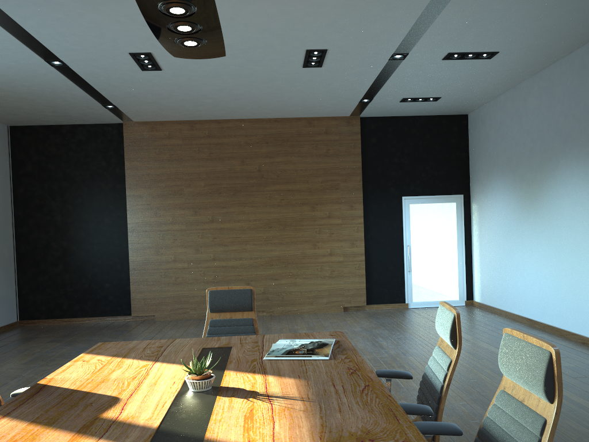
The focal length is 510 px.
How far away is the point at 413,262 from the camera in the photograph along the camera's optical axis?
9909mm

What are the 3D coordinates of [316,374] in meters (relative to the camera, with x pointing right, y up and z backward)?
(0.12, -0.68, -2.66)

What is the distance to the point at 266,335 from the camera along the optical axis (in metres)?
3.76

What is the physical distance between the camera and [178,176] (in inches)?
374

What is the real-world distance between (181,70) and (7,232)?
4999mm

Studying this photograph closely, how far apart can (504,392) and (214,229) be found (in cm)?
788

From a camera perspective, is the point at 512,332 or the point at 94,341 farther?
the point at 94,341

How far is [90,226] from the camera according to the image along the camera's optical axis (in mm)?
9536

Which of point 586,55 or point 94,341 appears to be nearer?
point 586,55

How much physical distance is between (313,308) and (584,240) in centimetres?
482

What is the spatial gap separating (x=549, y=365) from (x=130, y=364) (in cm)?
227

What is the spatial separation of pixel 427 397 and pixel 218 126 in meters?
7.72

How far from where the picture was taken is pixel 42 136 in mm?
9452

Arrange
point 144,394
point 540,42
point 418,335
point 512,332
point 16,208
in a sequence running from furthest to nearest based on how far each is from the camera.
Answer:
point 16,208 > point 418,335 > point 540,42 > point 144,394 > point 512,332

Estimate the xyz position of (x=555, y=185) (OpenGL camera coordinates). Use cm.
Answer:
(358, 81, -700)

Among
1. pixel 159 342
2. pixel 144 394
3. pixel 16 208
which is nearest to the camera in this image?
pixel 144 394

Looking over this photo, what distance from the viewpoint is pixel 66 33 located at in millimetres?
5318

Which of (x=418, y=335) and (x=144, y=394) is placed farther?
(x=418, y=335)

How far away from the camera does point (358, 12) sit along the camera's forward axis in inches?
200

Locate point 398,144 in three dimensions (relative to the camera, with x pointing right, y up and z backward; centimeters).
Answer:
(201, 193, -981)

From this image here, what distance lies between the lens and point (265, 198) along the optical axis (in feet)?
31.5

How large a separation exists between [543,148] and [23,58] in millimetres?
6917

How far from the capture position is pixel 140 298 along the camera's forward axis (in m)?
9.51
